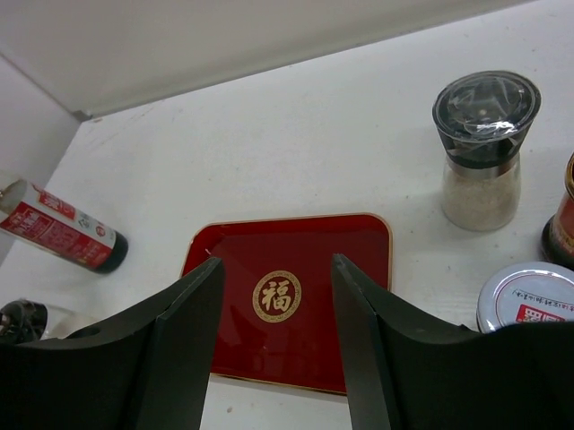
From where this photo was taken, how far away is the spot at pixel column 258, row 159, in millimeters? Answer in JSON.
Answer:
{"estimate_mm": 483}
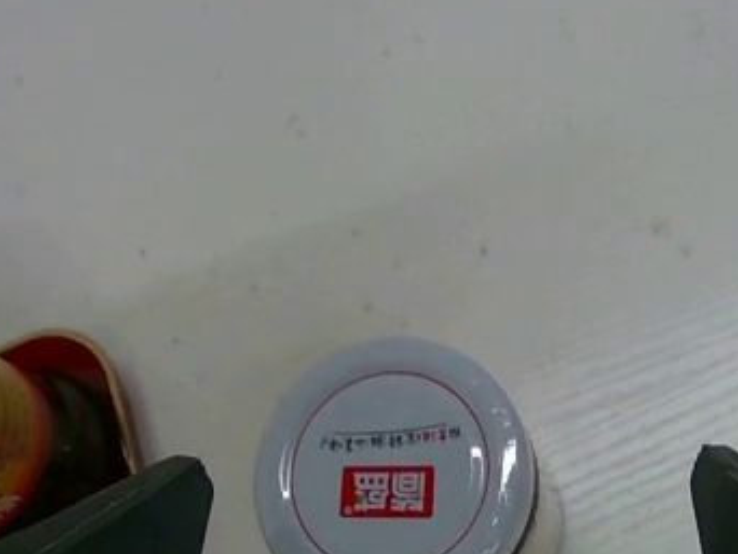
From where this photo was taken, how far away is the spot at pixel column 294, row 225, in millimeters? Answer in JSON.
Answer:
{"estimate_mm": 325}
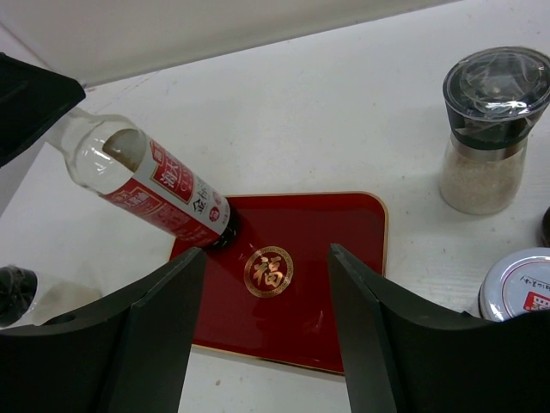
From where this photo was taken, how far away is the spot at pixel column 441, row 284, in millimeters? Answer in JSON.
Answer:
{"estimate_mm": 286}
